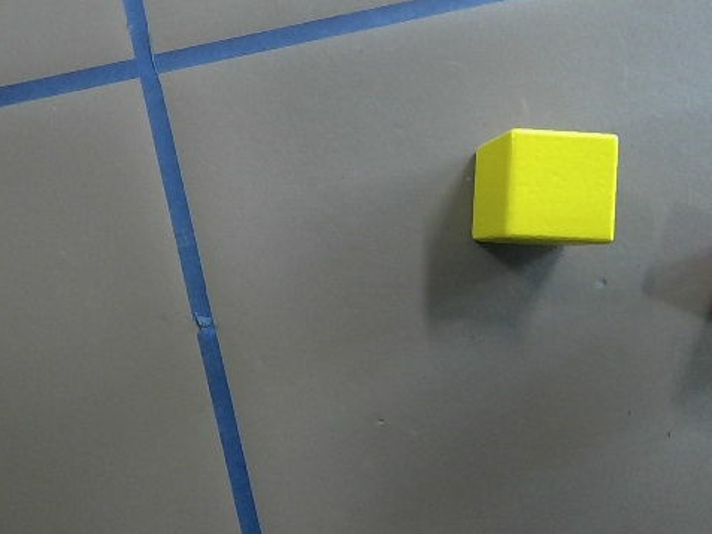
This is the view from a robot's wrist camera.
What gripper opening do I need for the yellow block at pixel column 544, row 181? (Unit: mm)
63 millimeters.

